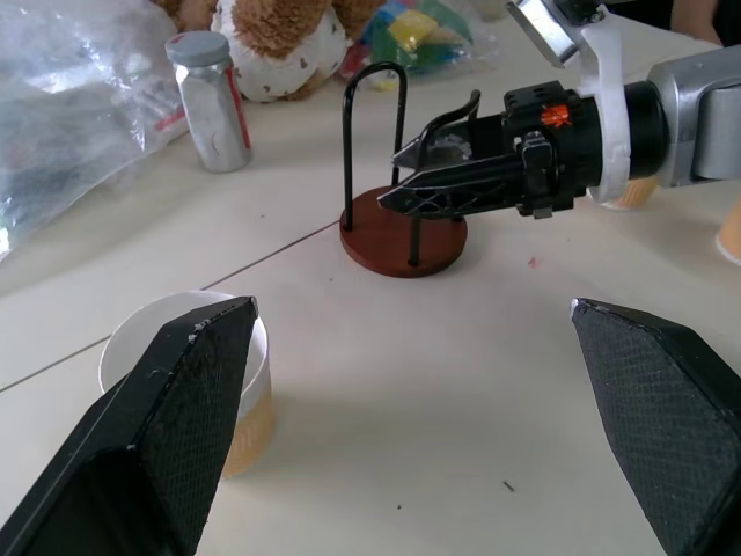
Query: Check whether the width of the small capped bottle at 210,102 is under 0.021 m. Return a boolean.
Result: false
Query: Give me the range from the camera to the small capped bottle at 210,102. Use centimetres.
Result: 36.6 cm
